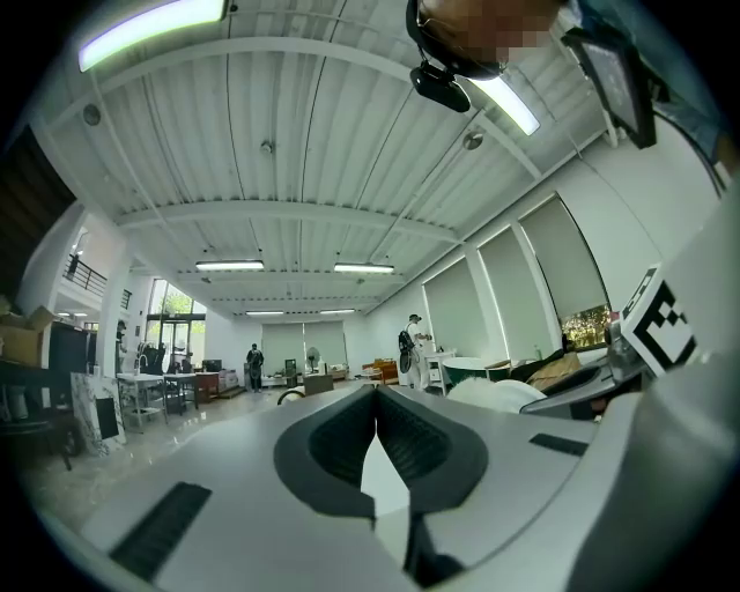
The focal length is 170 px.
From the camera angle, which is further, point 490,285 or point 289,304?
point 289,304

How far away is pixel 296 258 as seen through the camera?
309.3 cm

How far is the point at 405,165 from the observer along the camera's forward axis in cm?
165.7

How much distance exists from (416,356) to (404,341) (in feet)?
1.30

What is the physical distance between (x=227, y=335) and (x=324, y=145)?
6310 millimetres

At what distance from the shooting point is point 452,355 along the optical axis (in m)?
3.12

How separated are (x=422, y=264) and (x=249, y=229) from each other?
3399 millimetres

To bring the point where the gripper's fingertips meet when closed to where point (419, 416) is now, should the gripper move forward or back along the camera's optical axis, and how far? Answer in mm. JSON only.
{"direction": "back", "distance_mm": 34}

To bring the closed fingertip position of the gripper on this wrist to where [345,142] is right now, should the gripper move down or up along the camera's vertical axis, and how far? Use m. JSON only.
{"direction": "up", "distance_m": 1.532}

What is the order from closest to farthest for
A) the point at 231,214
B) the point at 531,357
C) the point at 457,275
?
1. the point at 231,214
2. the point at 531,357
3. the point at 457,275

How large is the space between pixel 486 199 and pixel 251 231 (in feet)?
11.64

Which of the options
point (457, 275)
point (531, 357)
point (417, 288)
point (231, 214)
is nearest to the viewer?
point (231, 214)

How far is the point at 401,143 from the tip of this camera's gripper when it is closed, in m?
2.06

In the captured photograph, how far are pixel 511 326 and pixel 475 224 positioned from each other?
1778mm

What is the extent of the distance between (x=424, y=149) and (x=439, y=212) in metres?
1.10

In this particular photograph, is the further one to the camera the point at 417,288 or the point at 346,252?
the point at 417,288

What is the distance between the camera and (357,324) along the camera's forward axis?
5.81 m

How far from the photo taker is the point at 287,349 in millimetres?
5262

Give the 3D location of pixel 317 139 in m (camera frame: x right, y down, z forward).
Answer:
(-0.515, -1.473, 1.255)

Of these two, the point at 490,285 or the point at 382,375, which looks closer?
the point at 490,285

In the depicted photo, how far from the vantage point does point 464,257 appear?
3135 mm

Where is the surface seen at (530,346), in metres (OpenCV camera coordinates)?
(2.420, 0.759, 2.094)

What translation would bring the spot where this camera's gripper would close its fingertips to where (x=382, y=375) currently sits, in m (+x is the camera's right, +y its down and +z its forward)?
(0.247, 2.084, 4.412)

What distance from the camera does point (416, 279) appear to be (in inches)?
173.19

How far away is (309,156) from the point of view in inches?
55.46

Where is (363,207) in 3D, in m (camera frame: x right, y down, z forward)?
(-0.124, -1.217, 2.211)

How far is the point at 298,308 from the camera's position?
4.98 meters
